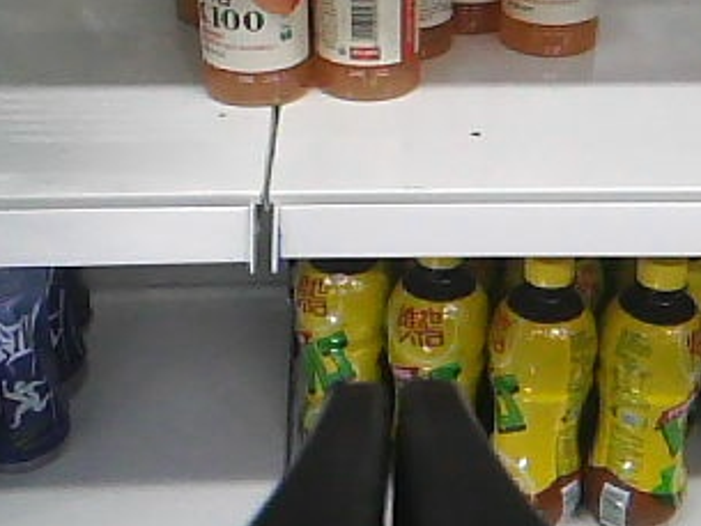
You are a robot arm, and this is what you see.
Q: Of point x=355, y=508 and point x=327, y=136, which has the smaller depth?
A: It looks like point x=355, y=508 is nearer.
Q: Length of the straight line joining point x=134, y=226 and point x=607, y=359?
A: Roughly 0.313 meters in a straight line.
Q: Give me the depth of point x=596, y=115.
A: That's 0.639 meters.
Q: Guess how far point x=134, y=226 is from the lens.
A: I'd say 0.565 meters.
